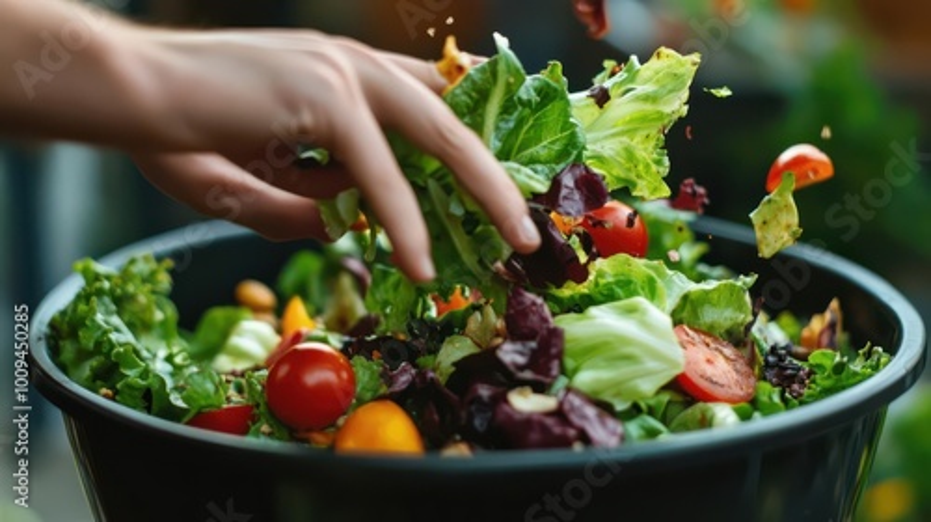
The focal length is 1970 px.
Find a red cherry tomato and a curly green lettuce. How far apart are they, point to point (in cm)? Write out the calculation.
Red cherry tomato: at (310, 386), depth ≈ 66.6 cm
Curly green lettuce: at (133, 342), depth ≈ 78.9 cm
Offset across the image ≈ 8.1 cm
Depth offset = 78.9 - 66.6 = 12.3 cm
Total distance = √(offset across the image² + depth offset²) = √(8.1² + 12.3²) = 14.7 cm
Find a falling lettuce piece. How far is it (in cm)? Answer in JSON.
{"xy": [520, 116], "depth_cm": 67.2}
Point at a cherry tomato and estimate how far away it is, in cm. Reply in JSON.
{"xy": [378, 429], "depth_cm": 63.5}
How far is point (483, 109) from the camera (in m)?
0.665
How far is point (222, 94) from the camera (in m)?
0.581
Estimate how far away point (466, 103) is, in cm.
66.3
